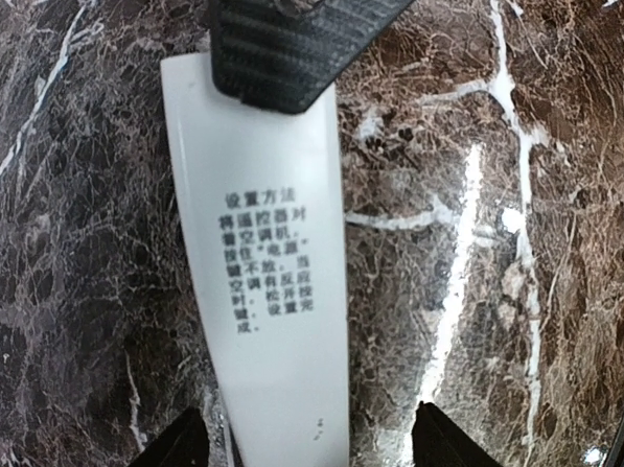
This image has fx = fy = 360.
> What's the depth of the spot at pixel (172, 382) in this frame? In centimeters, please. Digits only.
12.5
> What's the depth of the spot at pixel (609, 298) in this frame? In centimeters, please. Digits only.
12.8
> What's the depth of the spot at pixel (141, 316) in this frame? In centimeters, please. Digits only.
12.8
> What's the depth of the spot at pixel (3, 207) in this frame? In centimeters, please. Digits only.
13.3
> What's the depth of the spot at pixel (510, 238) in this frame? In centimeters, please. Digits only.
13.0
> What's the depth of the spot at pixel (418, 202) in this frame? In centimeters, please. Digits only.
13.2
